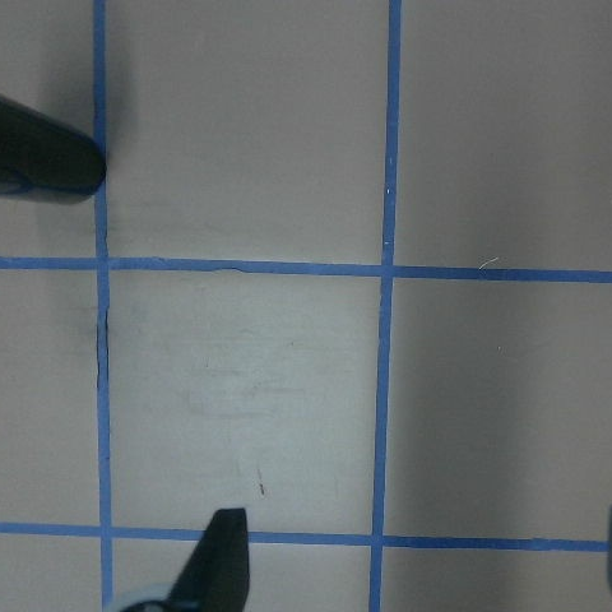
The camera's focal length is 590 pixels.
Operator: sideways and vertical correction to aim the gripper at the bottle? A rough figure will do.
Robot: 245 mm to the left; 130 mm up
Operator: The bottle: how far in front of the fingers, along the direction the hand points? A rough figure will do.
Robot: 239 mm
